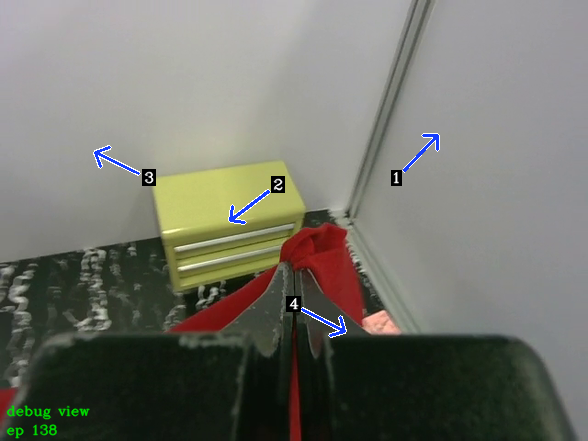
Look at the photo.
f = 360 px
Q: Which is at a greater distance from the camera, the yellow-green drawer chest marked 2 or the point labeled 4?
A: The yellow-green drawer chest marked 2 is farther.
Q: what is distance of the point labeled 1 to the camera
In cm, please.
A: Depth: 68.9 cm.
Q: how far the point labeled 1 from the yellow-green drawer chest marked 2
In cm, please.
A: That's roughly 42.8 cm.
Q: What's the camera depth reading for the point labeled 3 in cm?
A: That's 64.5 cm.
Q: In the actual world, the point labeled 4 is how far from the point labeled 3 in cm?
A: Roughly 69.6 cm in a straight line.
